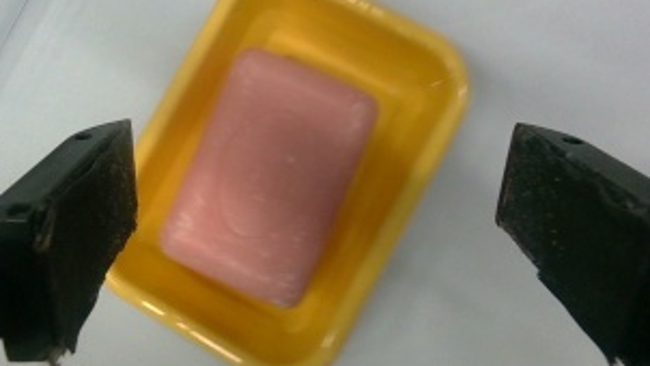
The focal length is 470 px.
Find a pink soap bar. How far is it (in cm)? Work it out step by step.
Location: (246, 229)
Endpoints: (225, 281), (314, 71)
Apparent size = √((314 - 225)² + (281 - 71)²) = 228 px
Actual size ≈ 7.4 cm
Depth = focal length · actual size / apparent size = 470 · 7.4 / 228 = 15.3 cm
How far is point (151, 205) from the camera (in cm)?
17.5
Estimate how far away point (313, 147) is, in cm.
15.0
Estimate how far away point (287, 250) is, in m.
0.147
